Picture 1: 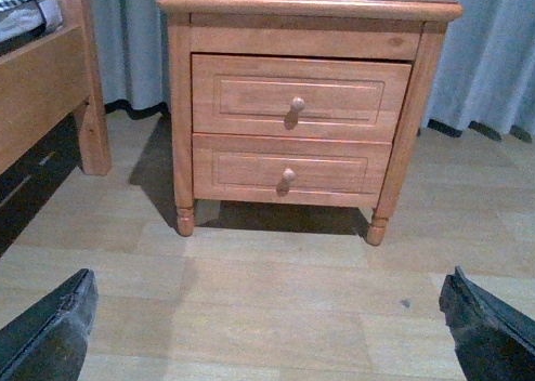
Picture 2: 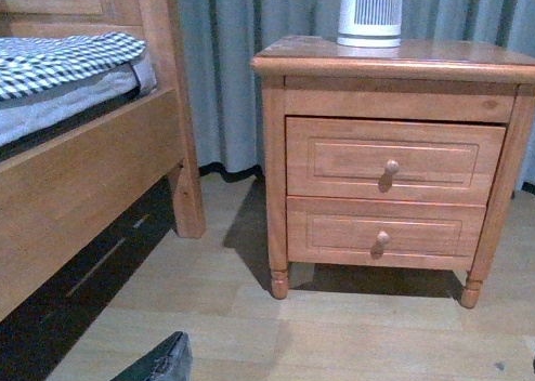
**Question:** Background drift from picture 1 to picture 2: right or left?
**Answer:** Right.

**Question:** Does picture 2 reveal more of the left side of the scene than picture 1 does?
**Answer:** Yes.

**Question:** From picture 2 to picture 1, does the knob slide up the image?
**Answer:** Yes.

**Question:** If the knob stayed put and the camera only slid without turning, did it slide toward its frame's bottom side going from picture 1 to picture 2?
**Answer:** No.

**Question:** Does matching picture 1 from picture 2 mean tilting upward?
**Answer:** No.

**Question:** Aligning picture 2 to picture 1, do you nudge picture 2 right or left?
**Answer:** Left.

